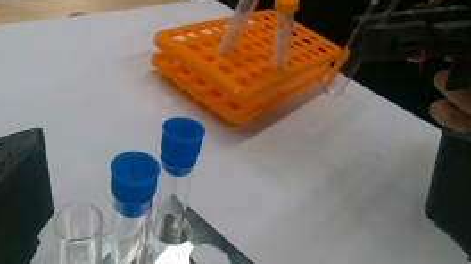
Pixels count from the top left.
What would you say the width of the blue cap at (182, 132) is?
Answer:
15 millimetres
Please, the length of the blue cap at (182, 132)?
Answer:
21 millimetres
